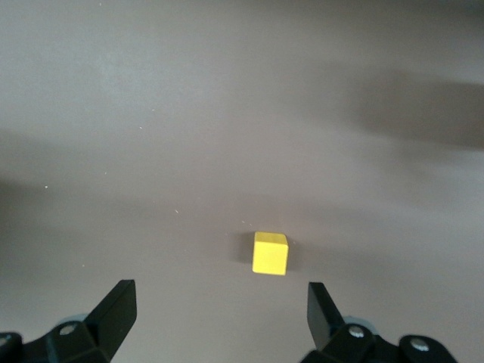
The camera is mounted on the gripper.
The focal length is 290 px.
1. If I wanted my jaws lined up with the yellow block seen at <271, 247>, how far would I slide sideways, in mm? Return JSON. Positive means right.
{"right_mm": 54}
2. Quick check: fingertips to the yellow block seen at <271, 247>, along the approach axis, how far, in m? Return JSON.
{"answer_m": 0.265}
